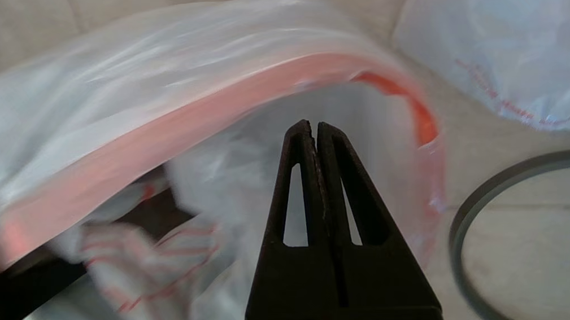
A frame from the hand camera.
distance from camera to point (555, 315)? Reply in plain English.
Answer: Its depth is about 44.3 centimeters.
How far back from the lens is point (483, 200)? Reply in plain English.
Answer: 41.1 centimeters.
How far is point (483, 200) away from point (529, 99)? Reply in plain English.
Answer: Around 17.8 centimeters, point to point.
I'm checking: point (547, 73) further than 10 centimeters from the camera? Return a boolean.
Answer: True
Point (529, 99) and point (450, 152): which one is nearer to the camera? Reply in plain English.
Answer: It's point (529, 99).
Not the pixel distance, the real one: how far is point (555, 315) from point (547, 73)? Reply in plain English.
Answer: Around 35.0 centimeters.
